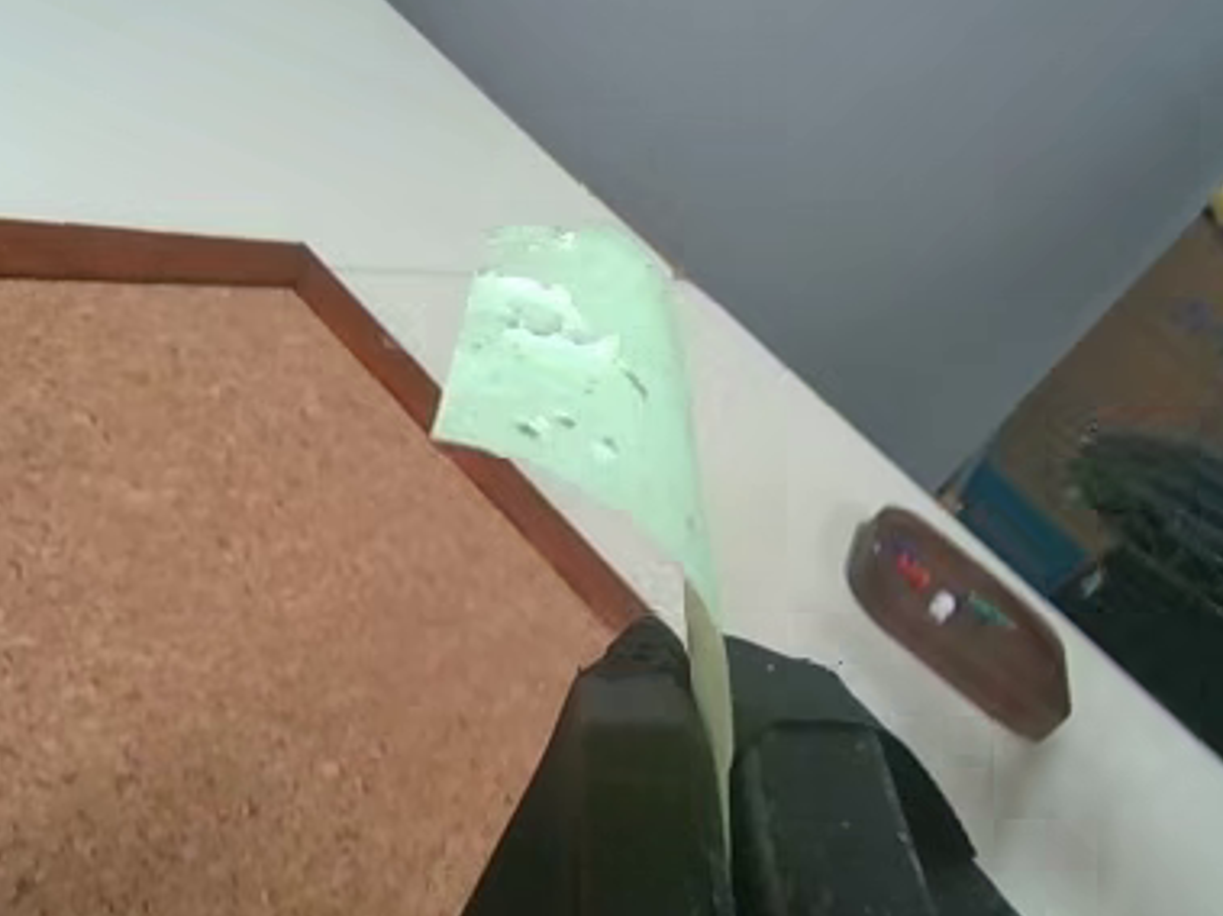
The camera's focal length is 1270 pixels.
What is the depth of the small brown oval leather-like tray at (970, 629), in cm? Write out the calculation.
Actual size ~ 9.6 cm
Edges: (857, 535), (1070, 712)
Size in the image = sqrt((1070 - 857)**2 + (712 - 535)**2) = 277 px
Distance from the camera = focal length * actual size / size in the image = 1270 * 9.6 / 277 = 44.0 cm
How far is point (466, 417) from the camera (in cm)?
8.6
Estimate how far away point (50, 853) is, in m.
0.166
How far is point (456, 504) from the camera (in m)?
0.295
